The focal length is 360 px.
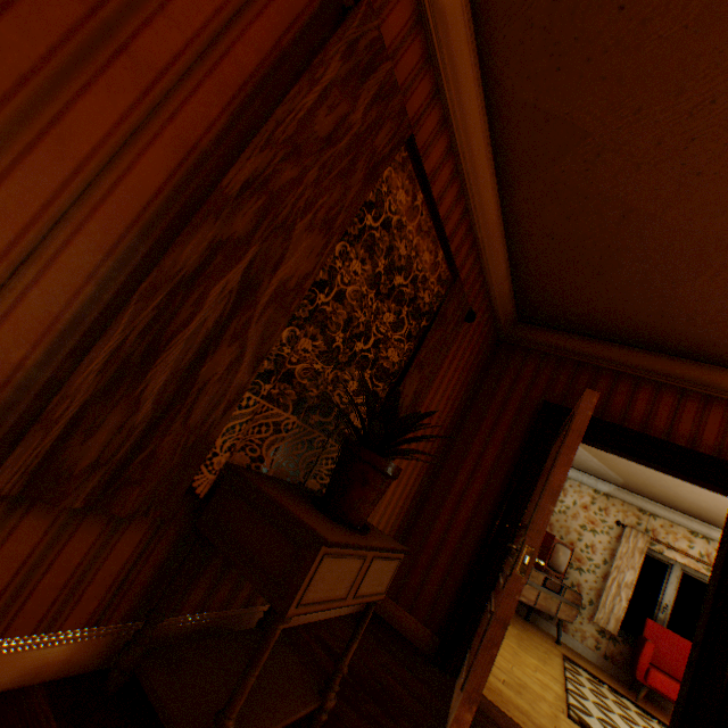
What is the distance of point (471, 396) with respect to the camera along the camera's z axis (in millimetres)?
3865

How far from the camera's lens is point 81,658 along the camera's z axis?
1284 millimetres

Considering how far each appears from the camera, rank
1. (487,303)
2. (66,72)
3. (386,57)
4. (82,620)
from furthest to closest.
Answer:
(487,303), (386,57), (82,620), (66,72)

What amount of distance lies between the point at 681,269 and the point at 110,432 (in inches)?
127

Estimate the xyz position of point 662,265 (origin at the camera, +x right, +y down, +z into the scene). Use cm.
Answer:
(201, -66, 245)

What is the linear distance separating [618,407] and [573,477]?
5692mm

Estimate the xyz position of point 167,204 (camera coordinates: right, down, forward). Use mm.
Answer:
(-584, -476, 1084)

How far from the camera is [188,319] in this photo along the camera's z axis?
1.11 m

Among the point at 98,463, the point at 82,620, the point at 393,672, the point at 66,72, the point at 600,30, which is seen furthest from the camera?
the point at 393,672

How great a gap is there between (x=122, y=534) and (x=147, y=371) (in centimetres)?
65

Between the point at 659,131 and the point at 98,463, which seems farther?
the point at 659,131

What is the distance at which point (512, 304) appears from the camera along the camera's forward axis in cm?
362

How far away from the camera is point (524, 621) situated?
6.83m

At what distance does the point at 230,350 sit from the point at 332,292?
810mm

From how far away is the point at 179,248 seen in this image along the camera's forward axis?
1.04 m

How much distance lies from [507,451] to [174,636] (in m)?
2.94

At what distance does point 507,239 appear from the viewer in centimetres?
295

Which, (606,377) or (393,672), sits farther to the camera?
(606,377)

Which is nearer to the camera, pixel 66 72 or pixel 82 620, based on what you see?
pixel 66 72

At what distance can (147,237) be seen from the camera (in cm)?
107

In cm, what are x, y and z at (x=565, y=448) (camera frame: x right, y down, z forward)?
(129, 54, 233)

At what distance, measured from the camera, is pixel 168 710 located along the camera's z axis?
1.14 metres

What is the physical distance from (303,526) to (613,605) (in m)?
8.42
